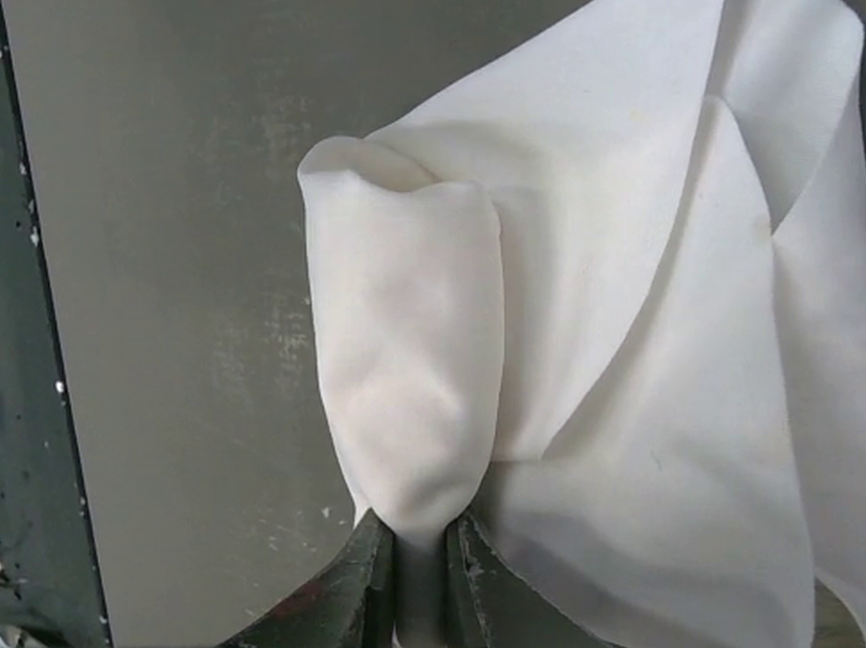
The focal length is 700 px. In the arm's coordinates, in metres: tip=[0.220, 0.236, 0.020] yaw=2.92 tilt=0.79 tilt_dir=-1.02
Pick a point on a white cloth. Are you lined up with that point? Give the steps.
White cloth: at (407, 421)
Where the gripper would land if lowered straight down: (449, 504)
Error right in the image ≈ 0.007 m (measured parallel to the ground, though from here the point appears left of the landing spot)
Error up in the image ≈ 0.028 m
Image right, in the arm's axes = (cos(yaw), sin(yaw)) = (cos(2.92), sin(2.92)) = (-0.976, 0.220)
Image up, in the arm's axes = (-sin(yaw), cos(yaw)) = (-0.220, -0.976)
Move = error right · image right + error up · image up = 0.007 · (-0.976, 0.220) + 0.028 · (-0.220, -0.976) = (-0.013, -0.026) m
Target = tip + move = (0.220, 0.236) + (-0.013, -0.026) = (0.207, 0.210) m
Distance to move = √((-0.013)² + (-0.026)²) = 0.029 m
Lined up (within 0.02 m)? 0.029 ≥ 0.02, so no
